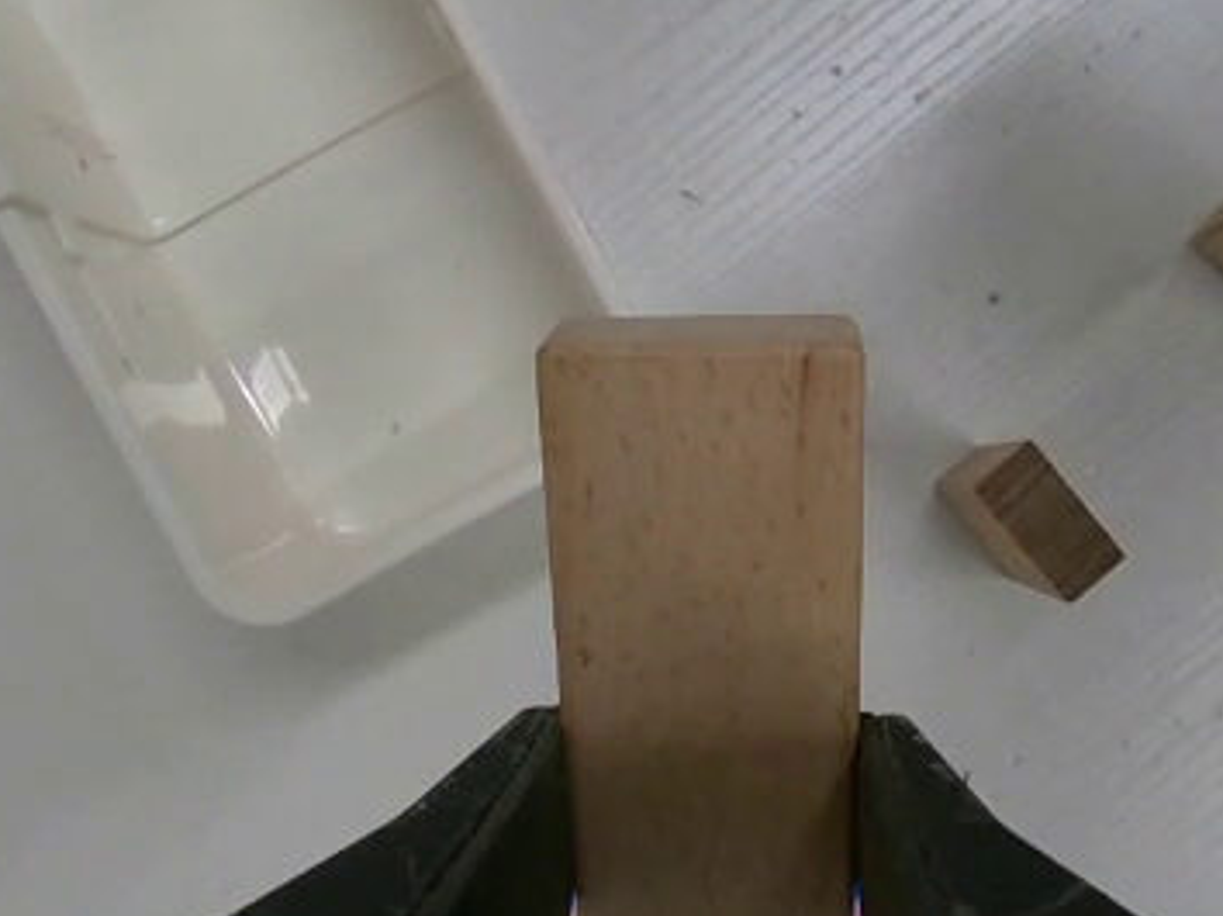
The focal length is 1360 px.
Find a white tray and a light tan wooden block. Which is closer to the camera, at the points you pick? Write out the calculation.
White tray: at (195, 70), depth ≈ 30.4 cm
Light tan wooden block: at (703, 437), depth ≈ 12.5 cm
Depths: 12.5 < 30.4
Closer to the camera: light tan wooden block
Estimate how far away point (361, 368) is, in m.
0.31
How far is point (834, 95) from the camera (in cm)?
30.8
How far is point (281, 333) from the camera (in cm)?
31.0
